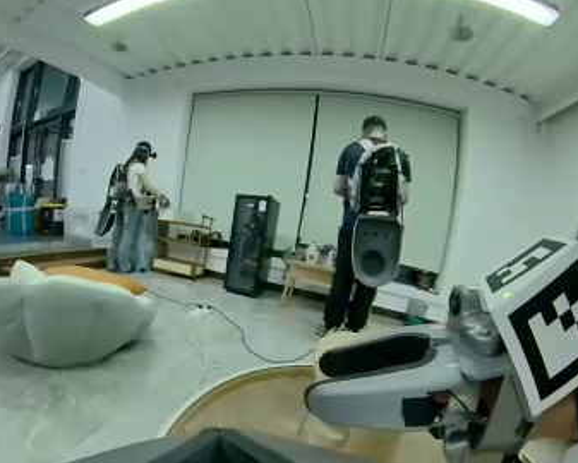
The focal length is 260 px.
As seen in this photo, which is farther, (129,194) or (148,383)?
(129,194)

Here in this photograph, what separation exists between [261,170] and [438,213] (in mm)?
2261

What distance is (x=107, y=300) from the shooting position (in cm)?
83.1

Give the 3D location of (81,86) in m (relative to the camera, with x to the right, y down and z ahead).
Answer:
(-3.731, -3.194, 3.967)

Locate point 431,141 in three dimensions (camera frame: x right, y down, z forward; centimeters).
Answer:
(176.6, -115.1, 325.2)

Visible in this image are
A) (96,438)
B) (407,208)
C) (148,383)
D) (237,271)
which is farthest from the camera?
(407,208)

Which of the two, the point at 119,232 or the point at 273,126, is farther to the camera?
the point at 273,126

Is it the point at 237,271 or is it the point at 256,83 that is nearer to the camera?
the point at 237,271

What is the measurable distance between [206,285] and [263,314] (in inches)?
36.80

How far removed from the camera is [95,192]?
12.440 feet

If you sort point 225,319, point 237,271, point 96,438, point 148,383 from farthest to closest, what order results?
point 237,271
point 225,319
point 148,383
point 96,438

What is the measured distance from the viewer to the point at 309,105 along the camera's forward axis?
11.588ft

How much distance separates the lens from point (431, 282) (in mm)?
3172

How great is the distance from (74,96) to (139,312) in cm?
590.9

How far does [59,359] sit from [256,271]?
206.0 centimetres

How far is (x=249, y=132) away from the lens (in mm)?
3636

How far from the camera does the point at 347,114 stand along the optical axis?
3446 millimetres

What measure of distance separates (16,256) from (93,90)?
377.1cm

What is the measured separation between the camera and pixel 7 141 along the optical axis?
14.324 feet

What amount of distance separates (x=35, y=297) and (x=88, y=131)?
4.747m

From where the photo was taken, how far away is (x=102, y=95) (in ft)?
12.691

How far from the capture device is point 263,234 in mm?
2691

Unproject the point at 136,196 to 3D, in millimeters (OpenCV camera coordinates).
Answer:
(-1775, -508, 2797)
